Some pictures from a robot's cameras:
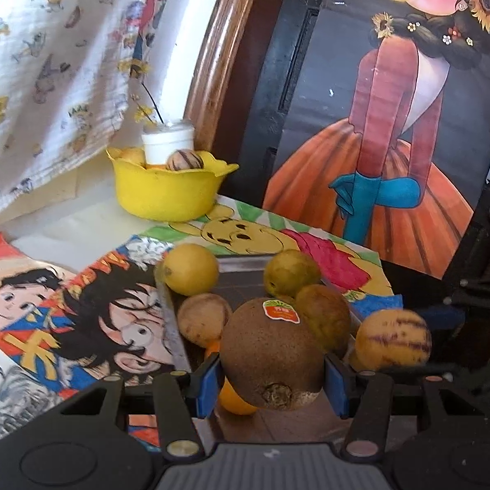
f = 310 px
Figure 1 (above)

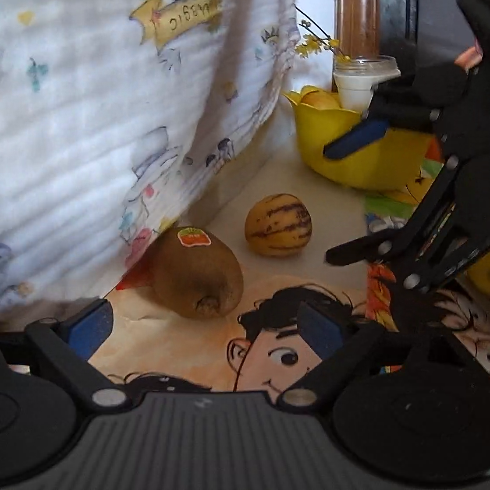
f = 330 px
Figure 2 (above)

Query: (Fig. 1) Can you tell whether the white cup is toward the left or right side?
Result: left
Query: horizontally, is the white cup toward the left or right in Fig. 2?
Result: right
